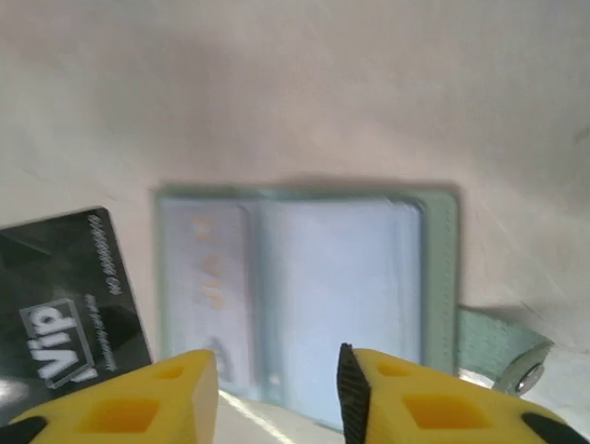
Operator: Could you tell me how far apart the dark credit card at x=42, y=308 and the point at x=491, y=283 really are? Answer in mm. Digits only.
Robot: 148
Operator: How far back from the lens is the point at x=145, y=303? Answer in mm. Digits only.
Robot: 255
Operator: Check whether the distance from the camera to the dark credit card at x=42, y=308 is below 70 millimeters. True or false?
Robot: False
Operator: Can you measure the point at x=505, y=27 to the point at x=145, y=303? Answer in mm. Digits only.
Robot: 227
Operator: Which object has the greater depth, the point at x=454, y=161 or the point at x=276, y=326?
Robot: point at x=276, y=326
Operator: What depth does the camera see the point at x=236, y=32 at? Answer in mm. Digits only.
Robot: 189
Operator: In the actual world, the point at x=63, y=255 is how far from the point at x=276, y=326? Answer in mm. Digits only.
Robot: 94
